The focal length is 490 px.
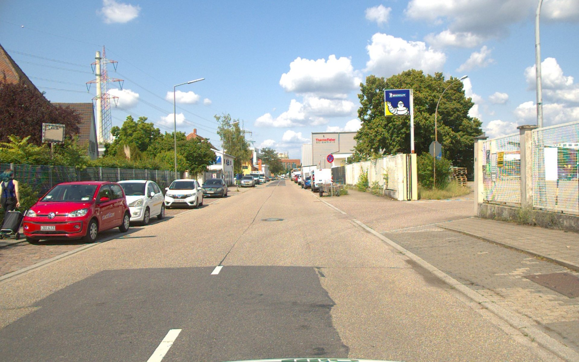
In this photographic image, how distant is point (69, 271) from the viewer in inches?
341

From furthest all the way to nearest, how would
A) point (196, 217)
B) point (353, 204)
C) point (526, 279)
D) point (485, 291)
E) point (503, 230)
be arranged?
point (353, 204) > point (196, 217) > point (503, 230) > point (526, 279) > point (485, 291)

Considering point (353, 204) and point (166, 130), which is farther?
point (166, 130)

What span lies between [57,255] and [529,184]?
11.5 m

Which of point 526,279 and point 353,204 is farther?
point 353,204

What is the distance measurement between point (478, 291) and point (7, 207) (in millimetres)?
11865

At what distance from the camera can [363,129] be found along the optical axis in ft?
186

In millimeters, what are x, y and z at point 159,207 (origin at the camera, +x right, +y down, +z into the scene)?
(-5171, 1059, 18630)

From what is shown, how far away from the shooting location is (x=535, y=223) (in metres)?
12.3

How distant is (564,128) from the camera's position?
36.7 feet

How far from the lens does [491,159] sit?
602 inches

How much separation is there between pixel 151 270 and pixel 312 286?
120 inches

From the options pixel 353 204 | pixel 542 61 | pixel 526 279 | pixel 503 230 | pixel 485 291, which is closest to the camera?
pixel 485 291

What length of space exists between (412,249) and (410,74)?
52.8 meters

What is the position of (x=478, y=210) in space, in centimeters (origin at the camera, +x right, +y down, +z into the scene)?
(711, 117, 1875)

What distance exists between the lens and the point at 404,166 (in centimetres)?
2705

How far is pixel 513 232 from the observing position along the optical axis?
11186 millimetres

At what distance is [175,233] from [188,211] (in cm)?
991

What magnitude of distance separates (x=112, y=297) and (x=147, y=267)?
220 cm

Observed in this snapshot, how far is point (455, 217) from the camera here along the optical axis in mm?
16122

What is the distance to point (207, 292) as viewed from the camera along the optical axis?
257 inches

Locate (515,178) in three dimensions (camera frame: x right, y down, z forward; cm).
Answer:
(616, 2, 1358)
